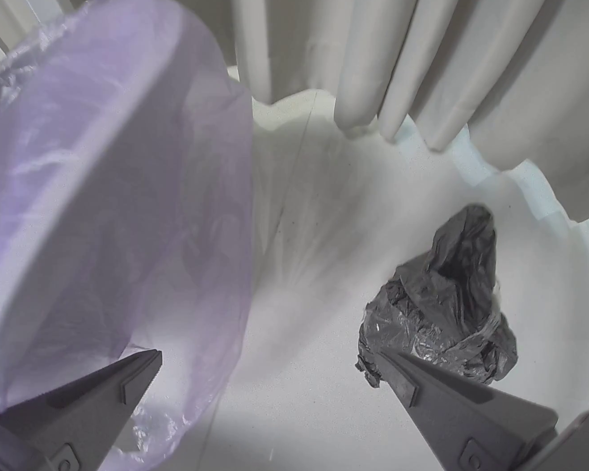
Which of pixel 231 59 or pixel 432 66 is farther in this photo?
pixel 231 59

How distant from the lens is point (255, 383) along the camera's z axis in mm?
222

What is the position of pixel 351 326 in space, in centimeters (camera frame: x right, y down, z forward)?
(6.7, 10.3, 25.1)

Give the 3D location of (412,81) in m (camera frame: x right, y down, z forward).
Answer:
(0.141, -0.177, 0.226)

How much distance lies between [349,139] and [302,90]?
0.357 feet

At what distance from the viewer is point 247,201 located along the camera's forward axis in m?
0.296

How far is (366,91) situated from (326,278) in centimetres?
23.4

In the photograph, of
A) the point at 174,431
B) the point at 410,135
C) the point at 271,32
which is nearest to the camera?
the point at 174,431

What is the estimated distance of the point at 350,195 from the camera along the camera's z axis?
12.11 inches

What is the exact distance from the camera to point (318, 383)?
22.7 centimetres

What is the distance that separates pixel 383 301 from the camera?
0.573 feet

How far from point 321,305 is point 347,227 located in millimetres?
103

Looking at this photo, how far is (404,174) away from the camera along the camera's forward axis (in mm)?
326

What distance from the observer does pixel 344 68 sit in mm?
245

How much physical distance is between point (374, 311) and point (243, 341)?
0.147 meters

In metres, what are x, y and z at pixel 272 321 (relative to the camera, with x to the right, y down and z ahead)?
(-0.023, 0.097, 0.248)

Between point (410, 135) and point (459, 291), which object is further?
point (410, 135)

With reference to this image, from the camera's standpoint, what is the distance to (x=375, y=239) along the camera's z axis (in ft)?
0.946

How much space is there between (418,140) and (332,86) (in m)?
0.167

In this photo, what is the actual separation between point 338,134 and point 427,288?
0.288 m

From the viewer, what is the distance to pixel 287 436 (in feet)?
0.666

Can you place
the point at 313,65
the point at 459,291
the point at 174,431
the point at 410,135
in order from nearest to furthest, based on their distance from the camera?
1. the point at 459,291
2. the point at 174,431
3. the point at 313,65
4. the point at 410,135

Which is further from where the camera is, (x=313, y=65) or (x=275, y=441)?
(x=313, y=65)
